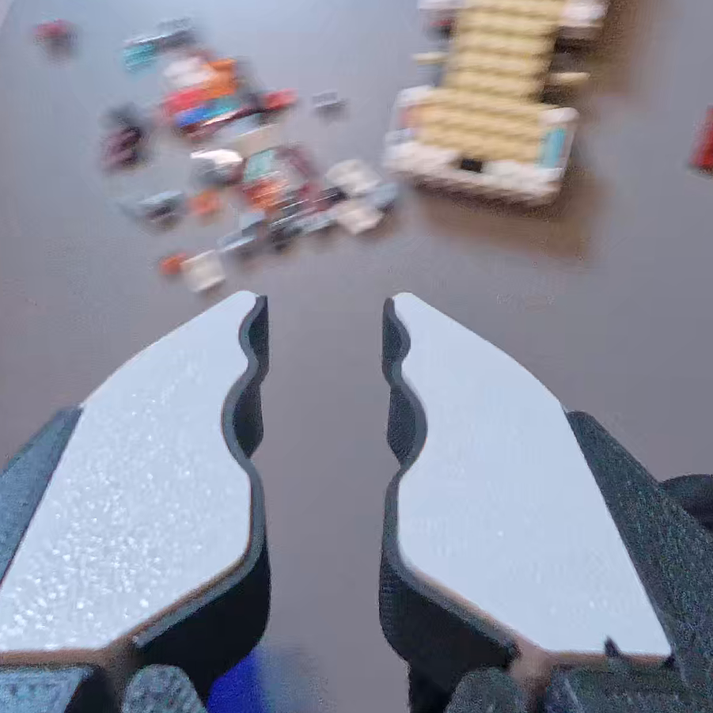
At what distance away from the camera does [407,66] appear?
281 millimetres

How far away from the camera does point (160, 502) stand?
0.257 ft

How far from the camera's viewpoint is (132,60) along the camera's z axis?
30.3cm

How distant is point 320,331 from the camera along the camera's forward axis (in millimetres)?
289

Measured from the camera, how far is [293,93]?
0.953 ft

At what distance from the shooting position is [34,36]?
1.035 feet

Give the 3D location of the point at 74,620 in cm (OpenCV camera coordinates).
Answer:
(-2.9, 2.7, 6.4)

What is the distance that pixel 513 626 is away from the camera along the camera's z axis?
0.219ft

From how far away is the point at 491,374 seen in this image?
104 millimetres

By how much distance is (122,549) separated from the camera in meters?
0.07

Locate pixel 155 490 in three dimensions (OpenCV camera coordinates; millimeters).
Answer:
(-26, 17, 80)
